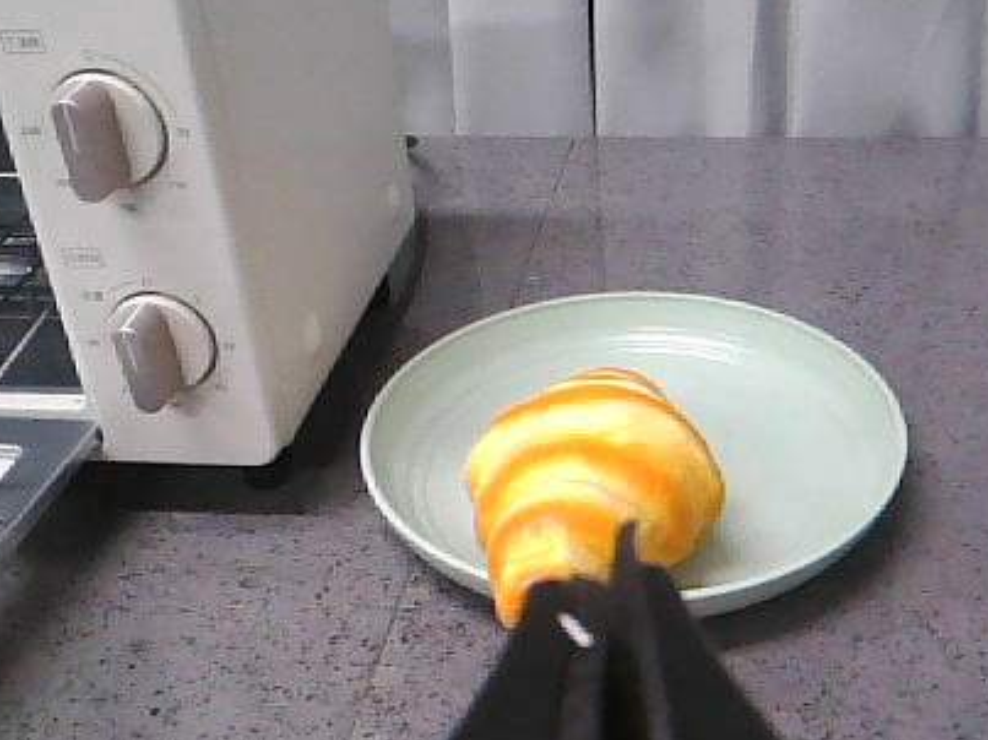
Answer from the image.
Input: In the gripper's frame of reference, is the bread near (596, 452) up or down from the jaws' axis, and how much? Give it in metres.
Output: 0.088 metres down
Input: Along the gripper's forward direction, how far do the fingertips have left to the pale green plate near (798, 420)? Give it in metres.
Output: 0.329 metres
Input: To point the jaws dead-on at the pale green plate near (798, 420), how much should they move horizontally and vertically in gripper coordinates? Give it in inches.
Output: 3.1 inches to the right / 4.9 inches down
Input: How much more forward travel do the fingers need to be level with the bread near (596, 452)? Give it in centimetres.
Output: 22.9 centimetres
